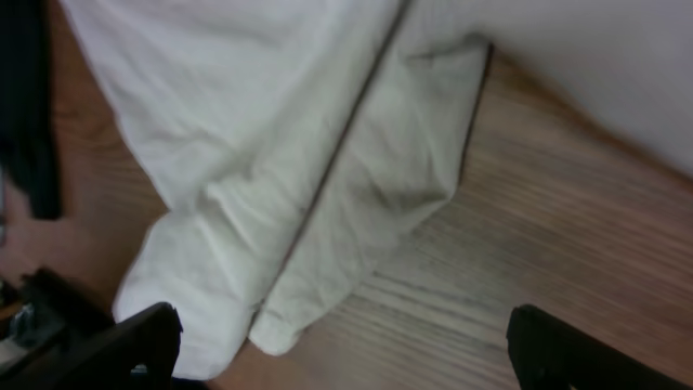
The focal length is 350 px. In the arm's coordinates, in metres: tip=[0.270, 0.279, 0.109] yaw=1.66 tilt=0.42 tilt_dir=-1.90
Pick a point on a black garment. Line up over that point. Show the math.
Black garment: at (27, 152)
Going straight down, the gripper lands at: (422, 204)
Error right in the image ≈ -0.379 m
Error up in the image ≈ 0.008 m
Image right, in the arm's axes = (cos(yaw), sin(yaw)) = (cos(1.66), sin(1.66)) = (-0.089, 0.996)
Image up, in the arm's axes = (-sin(yaw), cos(yaw)) = (-0.996, -0.089)
Move = error right × image right + error up × image up = -0.379 × (-0.089, 0.996) + 0.008 × (-0.996, -0.089) = (0.026, -0.378) m
New position = tip + move = (0.270, 0.279) + (0.026, -0.378) = (0.296, -0.099) m
Length of the move = √(0.026² + (-0.378)²) = 0.379 m
Lined up before moving (within 0.02 m)? 0.379 ≥ 0.02, so no
